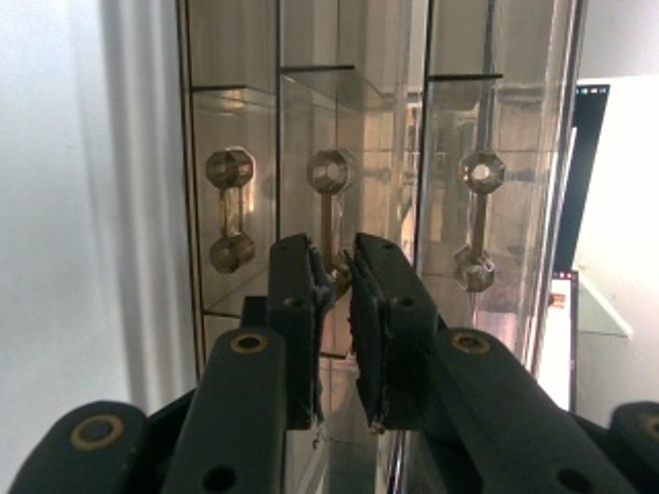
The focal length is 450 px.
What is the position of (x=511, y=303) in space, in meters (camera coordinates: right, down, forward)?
(0.040, 0.013, 0.103)

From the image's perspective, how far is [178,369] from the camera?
143 millimetres

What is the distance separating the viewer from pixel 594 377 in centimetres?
227.8

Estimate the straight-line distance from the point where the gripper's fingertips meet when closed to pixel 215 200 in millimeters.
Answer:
44

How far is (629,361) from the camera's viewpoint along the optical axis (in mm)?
2144

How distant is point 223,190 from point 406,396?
0.071 meters

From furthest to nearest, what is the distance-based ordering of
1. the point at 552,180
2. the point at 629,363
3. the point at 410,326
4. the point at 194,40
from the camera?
the point at 629,363, the point at 194,40, the point at 552,180, the point at 410,326

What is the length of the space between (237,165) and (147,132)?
0.031 metres

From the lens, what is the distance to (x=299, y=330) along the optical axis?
0.249 ft

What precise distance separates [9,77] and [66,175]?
0.022m

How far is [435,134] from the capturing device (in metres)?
0.099

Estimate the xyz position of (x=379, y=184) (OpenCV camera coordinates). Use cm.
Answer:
(1.1, -1.5, 10.5)

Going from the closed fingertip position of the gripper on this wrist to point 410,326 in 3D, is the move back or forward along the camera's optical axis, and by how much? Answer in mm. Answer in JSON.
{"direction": "back", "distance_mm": 38}

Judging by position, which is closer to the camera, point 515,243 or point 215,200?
point 515,243

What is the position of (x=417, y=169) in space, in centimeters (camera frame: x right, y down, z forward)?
(1.9, -1.7, 10.1)

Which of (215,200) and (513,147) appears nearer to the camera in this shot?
(513,147)

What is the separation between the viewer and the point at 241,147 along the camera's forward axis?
0.388 feet

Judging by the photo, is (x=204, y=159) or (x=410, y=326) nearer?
(x=410, y=326)

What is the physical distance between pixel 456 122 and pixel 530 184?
21 mm

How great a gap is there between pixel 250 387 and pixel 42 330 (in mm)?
61

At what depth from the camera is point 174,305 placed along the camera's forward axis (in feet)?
0.458

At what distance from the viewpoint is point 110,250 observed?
0.110 metres

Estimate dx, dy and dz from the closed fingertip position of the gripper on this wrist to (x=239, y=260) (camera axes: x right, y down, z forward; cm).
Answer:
(-2.4, -0.3, 0.7)

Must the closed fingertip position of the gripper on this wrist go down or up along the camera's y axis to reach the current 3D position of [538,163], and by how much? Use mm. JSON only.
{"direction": "up", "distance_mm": 25}

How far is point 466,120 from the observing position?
115mm

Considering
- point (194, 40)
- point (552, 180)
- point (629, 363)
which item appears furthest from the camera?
point (629, 363)

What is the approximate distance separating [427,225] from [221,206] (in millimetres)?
57
